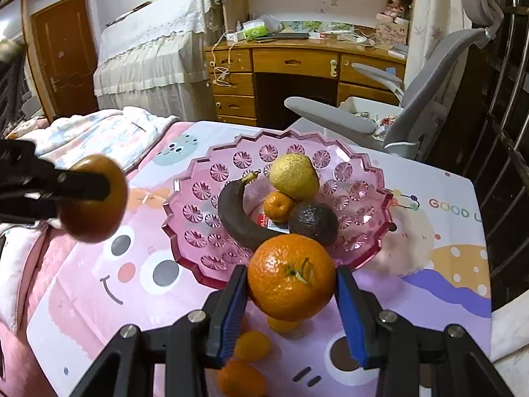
Operator: Suppose the photo fades out column by column, beginning on the right. Is the pink bowl at [352, 187] gone before the middle of the picture?
Robot: Yes.
Operator: Mirror this picture across its vertical midline: is the pink bowl at [352, 187] now left or right of centre?
Robot: Left.
